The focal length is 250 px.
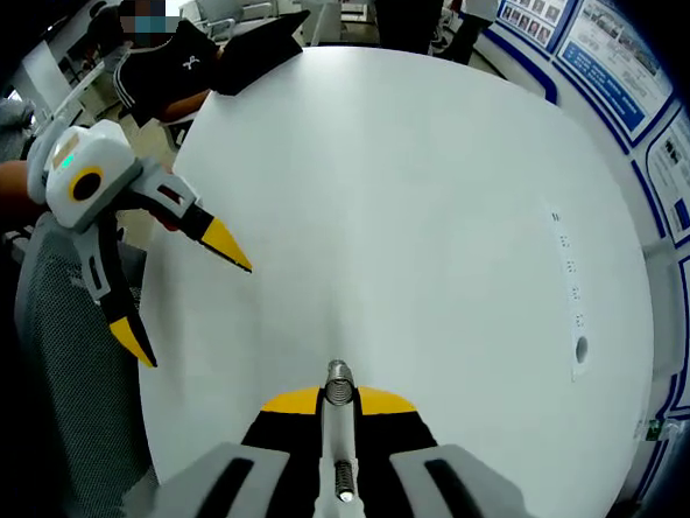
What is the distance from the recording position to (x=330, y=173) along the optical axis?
0.283m

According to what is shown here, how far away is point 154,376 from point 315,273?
0.222 meters

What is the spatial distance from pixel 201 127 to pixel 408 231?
1.181ft

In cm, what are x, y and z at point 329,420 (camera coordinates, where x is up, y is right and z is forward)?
(-14.9, -1.4, 19.3)

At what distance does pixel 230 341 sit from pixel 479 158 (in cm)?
40.6

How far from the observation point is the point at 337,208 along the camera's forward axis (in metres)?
0.266

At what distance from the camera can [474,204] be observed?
0.921 feet

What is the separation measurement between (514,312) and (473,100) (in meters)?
0.412

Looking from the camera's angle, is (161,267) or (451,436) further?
(161,267)

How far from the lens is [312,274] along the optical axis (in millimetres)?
240

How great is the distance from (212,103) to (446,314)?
0.498 m

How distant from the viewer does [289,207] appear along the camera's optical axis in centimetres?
26.4

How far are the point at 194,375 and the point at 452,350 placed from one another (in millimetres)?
266

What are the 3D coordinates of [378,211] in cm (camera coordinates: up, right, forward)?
(5.2, 3.7, 26.7)

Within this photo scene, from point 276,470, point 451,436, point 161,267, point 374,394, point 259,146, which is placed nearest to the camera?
point 276,470

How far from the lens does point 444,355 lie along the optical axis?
219 mm

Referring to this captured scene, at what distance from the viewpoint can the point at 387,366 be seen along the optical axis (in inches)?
8.41

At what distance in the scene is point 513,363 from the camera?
0.216m

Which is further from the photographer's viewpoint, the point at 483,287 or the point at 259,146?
the point at 259,146

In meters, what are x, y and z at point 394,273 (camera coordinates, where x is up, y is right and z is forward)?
(-0.014, 0.050, 0.245)

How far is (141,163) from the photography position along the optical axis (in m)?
0.134

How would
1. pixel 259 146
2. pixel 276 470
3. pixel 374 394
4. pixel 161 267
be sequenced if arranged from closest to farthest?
pixel 276 470 → pixel 374 394 → pixel 161 267 → pixel 259 146

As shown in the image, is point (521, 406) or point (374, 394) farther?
point (521, 406)
